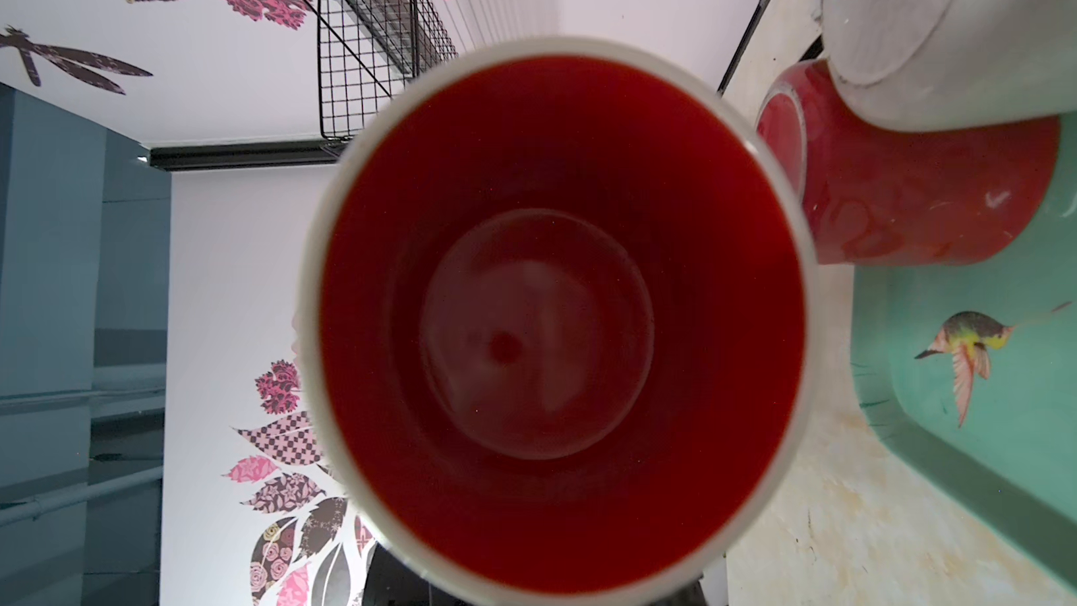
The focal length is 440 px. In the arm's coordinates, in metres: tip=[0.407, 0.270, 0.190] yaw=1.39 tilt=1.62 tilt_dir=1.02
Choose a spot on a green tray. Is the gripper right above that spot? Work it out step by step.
Green tray: at (1053, 462)
Spot straight below the gripper: right of the picture
Offset right in the picture: about 0.084 m (as if seen from straight overhead; perspective puts the point's pixel left of the landing spot)
Offset up in the picture: about 0.011 m
Picture right, in the arm's axes = (cos(yaw), sin(yaw)) = (cos(1.39), sin(1.39)) = (0.180, 0.984)
Picture up, in the arm's axes = (-sin(yaw), cos(yaw)) = (-0.984, 0.180)
Move = offset right * picture right + offset up * picture up = 0.084 * (0.180, 0.984) + 0.011 * (-0.984, 0.180) = (0.004, 0.085) m
Goal = tip + move = (0.407, 0.270) + (0.004, 0.085) = (0.411, 0.355) m
Distance to move = sqrt(0.004^2 + 0.085^2) = 0.085 m
Lined up (within 0.02 m)? 0.085 >= 0.02, so no
